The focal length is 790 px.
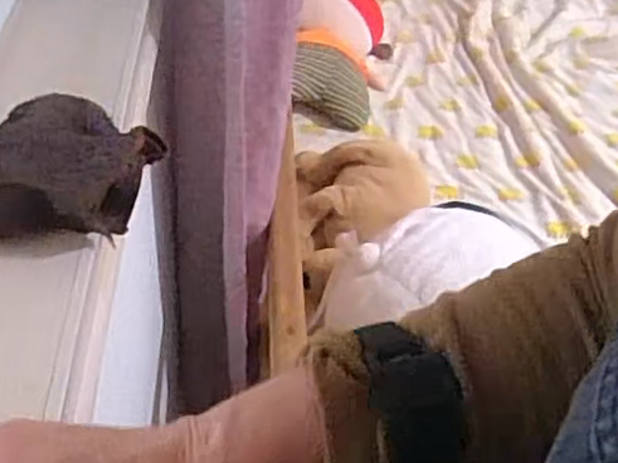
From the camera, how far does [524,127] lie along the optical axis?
1553mm

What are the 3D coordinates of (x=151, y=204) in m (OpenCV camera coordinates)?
(-0.170, -0.029, 0.852)

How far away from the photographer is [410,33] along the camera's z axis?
1.782m

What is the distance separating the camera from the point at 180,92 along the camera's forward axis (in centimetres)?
95.7

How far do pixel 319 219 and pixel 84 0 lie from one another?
23.65 inches

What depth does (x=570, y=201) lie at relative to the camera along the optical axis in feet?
4.629

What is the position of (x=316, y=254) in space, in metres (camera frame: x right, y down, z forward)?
(0.011, 0.035, 1.190)

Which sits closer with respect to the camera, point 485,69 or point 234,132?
point 234,132

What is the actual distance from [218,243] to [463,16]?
105.0 cm

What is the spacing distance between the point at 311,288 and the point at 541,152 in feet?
1.899

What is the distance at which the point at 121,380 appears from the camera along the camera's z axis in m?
0.876

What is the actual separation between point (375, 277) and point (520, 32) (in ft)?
3.404

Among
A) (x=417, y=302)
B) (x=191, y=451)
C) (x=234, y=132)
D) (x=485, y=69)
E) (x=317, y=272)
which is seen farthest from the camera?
(x=485, y=69)

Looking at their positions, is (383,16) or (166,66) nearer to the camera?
(166,66)

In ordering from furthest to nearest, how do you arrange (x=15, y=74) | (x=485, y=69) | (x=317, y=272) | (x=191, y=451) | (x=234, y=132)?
(x=485, y=69) → (x=317, y=272) → (x=234, y=132) → (x=15, y=74) → (x=191, y=451)

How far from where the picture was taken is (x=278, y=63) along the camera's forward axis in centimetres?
84.0

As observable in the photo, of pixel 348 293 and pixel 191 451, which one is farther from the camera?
pixel 348 293

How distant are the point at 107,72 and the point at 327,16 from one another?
923 millimetres

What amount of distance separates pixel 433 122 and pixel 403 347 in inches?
49.58

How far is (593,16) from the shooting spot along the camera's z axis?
1854 millimetres

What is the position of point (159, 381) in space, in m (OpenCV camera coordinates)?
(-0.170, 0.170, 0.894)

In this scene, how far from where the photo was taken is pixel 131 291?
2.849 feet

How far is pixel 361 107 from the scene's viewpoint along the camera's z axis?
5.054 feet
